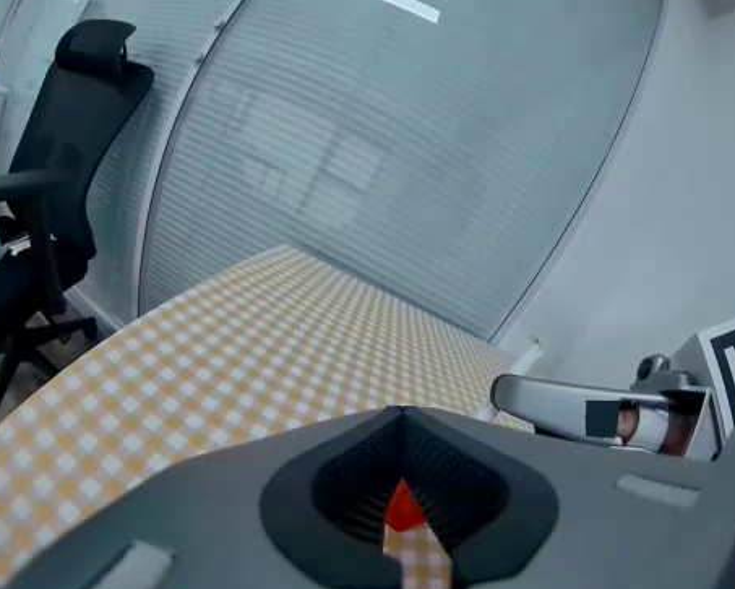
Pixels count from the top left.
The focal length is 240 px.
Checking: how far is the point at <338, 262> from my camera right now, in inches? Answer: 23.6
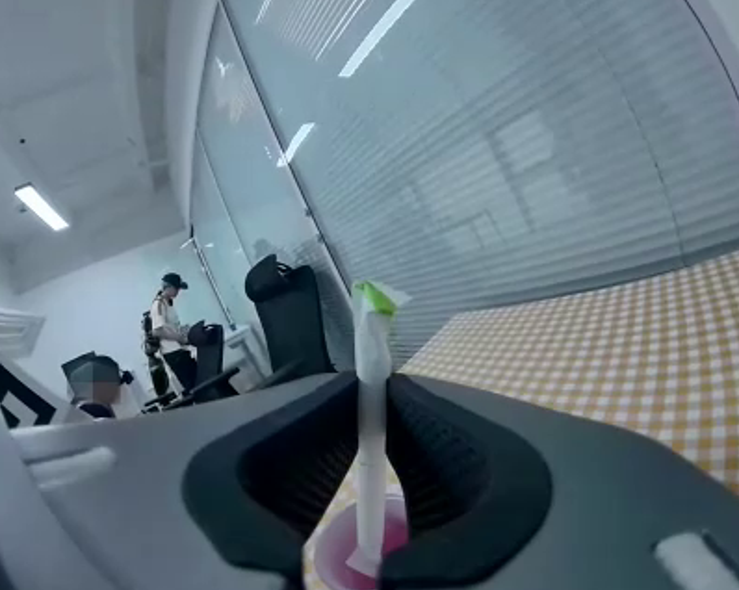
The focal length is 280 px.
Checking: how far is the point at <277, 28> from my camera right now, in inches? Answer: 26.0
